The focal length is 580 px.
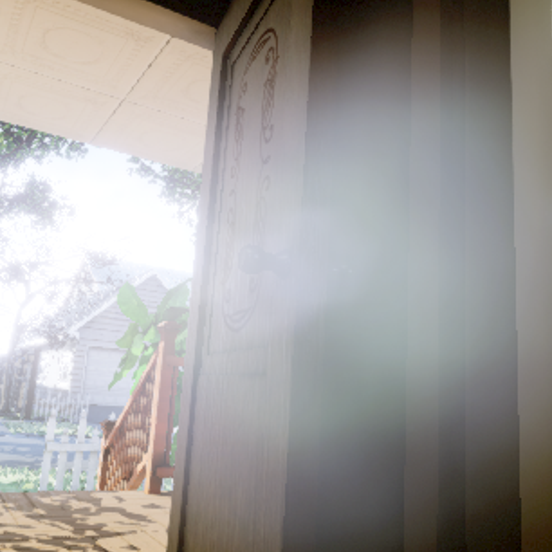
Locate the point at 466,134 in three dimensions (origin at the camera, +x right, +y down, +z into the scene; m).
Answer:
(0.43, -0.33, 1.36)

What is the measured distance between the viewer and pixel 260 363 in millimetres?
1398

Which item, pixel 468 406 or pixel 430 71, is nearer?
pixel 468 406

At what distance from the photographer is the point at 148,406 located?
417cm

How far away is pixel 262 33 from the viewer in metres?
1.78

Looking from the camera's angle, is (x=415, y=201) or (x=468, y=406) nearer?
(x=468, y=406)

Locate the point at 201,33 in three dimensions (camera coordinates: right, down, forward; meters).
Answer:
(-0.31, -0.97, 2.30)

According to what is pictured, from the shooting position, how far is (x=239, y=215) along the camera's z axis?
1755 mm

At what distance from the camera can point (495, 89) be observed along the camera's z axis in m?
1.31

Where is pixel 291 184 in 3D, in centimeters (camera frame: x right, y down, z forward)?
(3, -20, 130)

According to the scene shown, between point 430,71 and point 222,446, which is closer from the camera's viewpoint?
point 430,71

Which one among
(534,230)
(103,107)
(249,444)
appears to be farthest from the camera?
(103,107)

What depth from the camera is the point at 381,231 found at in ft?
5.15

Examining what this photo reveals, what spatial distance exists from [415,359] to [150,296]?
82.8ft

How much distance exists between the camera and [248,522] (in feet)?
4.32

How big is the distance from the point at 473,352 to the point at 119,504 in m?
2.86

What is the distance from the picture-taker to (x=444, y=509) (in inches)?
48.6

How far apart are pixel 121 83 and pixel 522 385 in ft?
12.0

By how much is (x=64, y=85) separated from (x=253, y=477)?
3.65 meters

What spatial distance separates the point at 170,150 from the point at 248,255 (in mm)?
4184

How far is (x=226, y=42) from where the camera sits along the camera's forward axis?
208cm

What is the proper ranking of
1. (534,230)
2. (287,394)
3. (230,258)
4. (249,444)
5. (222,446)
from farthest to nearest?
(230,258) > (222,446) > (249,444) > (534,230) > (287,394)

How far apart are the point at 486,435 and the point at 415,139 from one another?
0.71 metres
